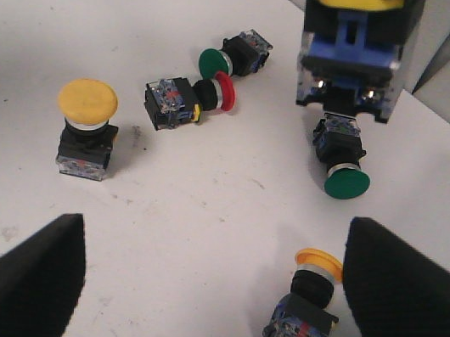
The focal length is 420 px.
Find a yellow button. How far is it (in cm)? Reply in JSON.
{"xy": [87, 101], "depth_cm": 27.4}
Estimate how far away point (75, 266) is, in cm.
10.8
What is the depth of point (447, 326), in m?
0.072
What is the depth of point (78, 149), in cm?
30.5
